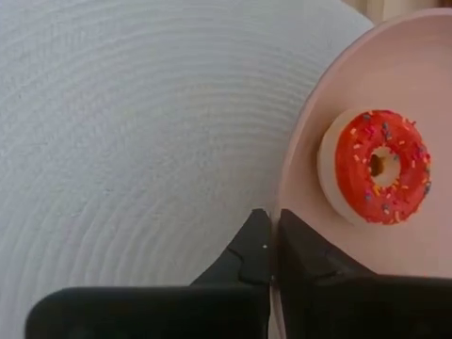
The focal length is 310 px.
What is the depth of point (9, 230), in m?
0.116
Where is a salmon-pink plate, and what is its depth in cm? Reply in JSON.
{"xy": [443, 66], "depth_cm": 13.9}
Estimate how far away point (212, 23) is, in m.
0.161
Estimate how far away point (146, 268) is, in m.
0.128
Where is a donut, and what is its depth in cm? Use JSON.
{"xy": [373, 155], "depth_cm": 12.1}
